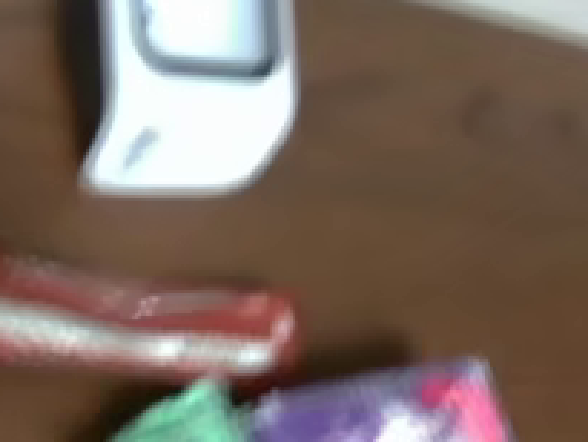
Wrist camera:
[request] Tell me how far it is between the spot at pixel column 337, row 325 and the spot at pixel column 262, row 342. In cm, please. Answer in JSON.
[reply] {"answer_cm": 7}
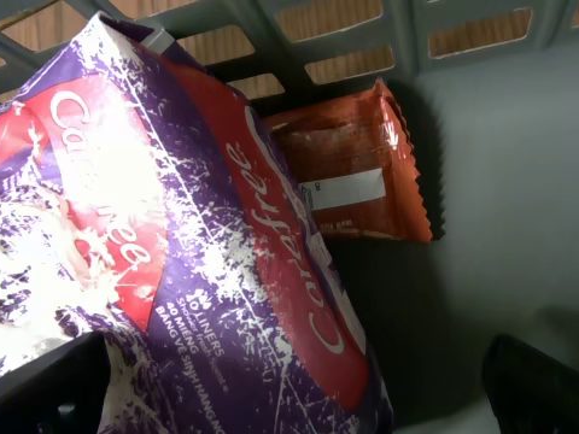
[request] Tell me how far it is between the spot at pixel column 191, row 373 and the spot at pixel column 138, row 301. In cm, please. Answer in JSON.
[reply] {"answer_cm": 2}
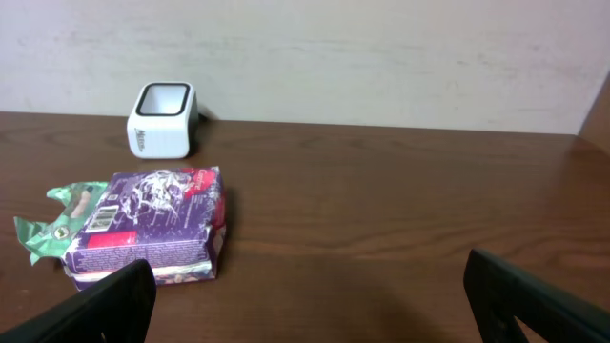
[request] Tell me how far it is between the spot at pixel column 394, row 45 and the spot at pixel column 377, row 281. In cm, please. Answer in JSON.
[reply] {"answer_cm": 42}
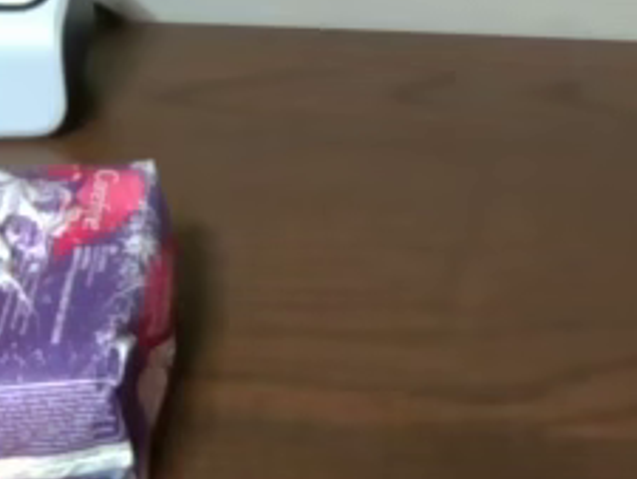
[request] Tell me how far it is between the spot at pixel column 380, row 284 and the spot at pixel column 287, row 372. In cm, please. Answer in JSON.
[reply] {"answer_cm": 6}
